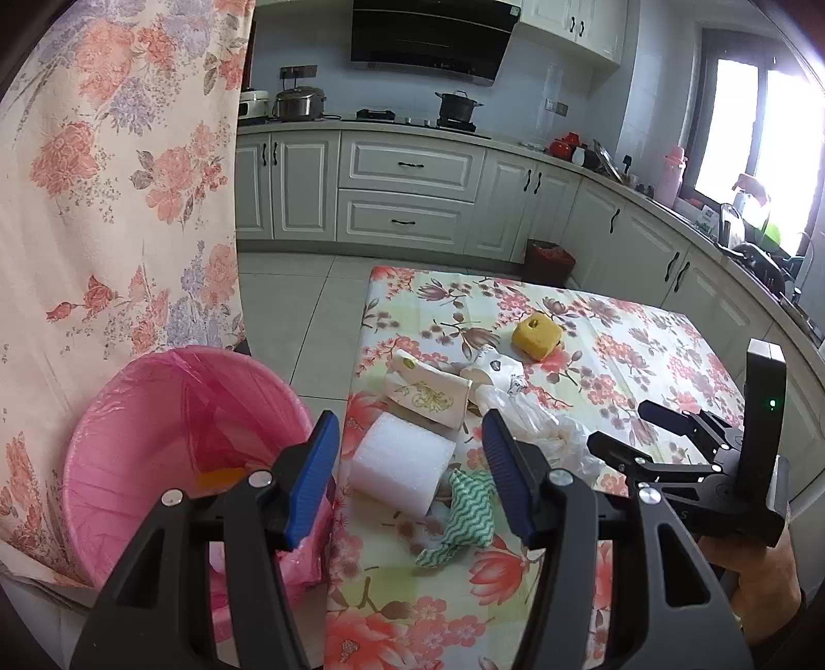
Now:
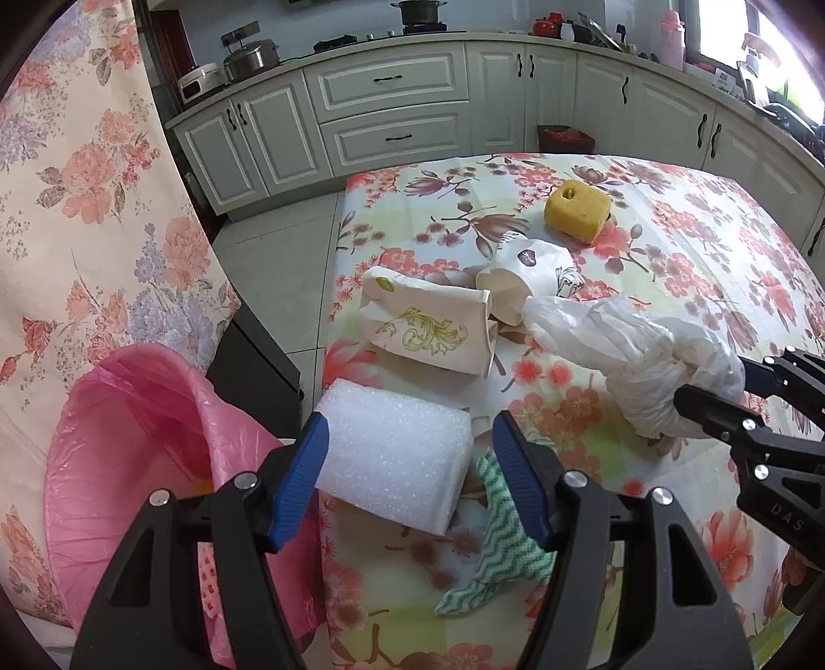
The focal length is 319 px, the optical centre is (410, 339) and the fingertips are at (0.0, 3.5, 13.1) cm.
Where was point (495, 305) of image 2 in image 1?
[469, 390]
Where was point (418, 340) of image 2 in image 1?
[422, 401]
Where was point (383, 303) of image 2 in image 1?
[402, 374]
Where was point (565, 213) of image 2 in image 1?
[527, 337]
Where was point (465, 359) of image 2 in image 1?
[448, 417]
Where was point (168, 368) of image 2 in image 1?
[250, 376]
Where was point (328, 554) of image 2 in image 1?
[340, 525]
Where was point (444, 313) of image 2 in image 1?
[441, 388]
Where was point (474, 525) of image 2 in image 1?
[439, 516]
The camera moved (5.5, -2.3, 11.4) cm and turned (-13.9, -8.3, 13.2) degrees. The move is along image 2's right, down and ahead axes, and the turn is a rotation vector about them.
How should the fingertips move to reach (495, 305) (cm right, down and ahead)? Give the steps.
Match in image 1: (469, 390)
Lens distortion: small
Without the rotation = (469, 390) rotated by (13.9, 8.3, -13.2) degrees = (519, 292)
Disparity in x = 519 − 495 = 24 px
Pixels from centre = 519 − 410 = 109 px
Depth = (focal length × move right − pixels from centre × move ahead) / disparity = (319 × 5.5 − 109 × 11.4) / 24 = (1754.5 − 1242.6) / 24 = 511.9 / 24 = 21.3 cm
Right of the camera ≈ 5.8 cm
Down from the camera ≈ -2.3 cm
Offset = (right, down, depth) − fingertips = (5.8, -2.3, 21.3) − (0.0, 3.5, 13.1) = (5.8, -5.8, 8.2) cm
Between the fingers? no
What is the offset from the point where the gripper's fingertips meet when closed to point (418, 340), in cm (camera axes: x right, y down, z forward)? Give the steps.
Match in image 1: (422, 401)
Lens distortion: small
Without the rotation = (422, 401) rotated by (13.9, 8.3, -13.2) degrees = (473, 314)
Disparity in x = 473 − 418 = 55 px
Pixels from centre = 473 − 410 = 63 px
Depth = (focal length × move right − pixels from centre × move ahead) / disparity = (319 × 5.5 − 63 × 11.4) / 55 = (1754.5 − 718.2) / 55 = 1036.3 / 55 = 18.8 cm
Right of the camera = (x − centre x) × depth / focal length = (418 − 410) × 18.8 / 319 = 0.5 cm
Down from the camera = (y − centre y) × depth / focal length = (340 − 339) × 18.8 / 319 = 0.1 cm
Offset = (right, down, depth) − fingertips = (0.5, 0.1, 18.8) − (0.0, 3.5, 13.1) = (0.5, -3.4, 5.7) cm
Between the fingers? no
